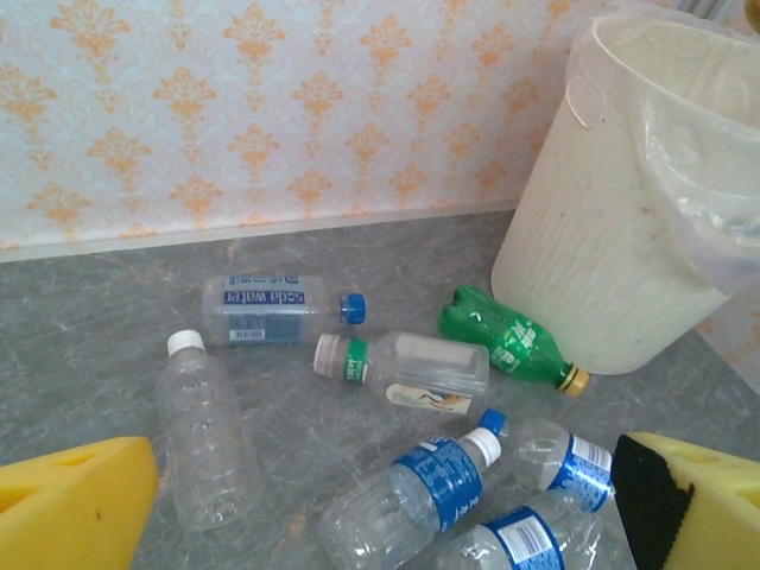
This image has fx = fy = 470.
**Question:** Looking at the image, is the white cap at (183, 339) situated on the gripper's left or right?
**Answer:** left

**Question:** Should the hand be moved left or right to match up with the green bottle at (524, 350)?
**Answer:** Easy: right.

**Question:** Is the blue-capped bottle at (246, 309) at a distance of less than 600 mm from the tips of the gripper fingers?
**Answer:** yes

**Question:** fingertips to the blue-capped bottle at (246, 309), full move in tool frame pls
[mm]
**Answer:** It's 125 mm to the left, 137 mm down and 311 mm forward in the gripper's frame.

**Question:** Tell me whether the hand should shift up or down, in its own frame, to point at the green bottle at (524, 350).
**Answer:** For pointing at the green bottle at (524, 350), the required vertical shift in the gripper's frame is down.

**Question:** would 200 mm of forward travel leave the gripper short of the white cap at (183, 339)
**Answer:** yes

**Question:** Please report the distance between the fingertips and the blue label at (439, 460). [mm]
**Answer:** Distance is 289 mm.

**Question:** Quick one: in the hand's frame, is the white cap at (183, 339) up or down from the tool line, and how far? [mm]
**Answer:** The TCP, moving up or down in the gripper's frame to center on the white cap at (183, 339), needs to go 150 mm down.

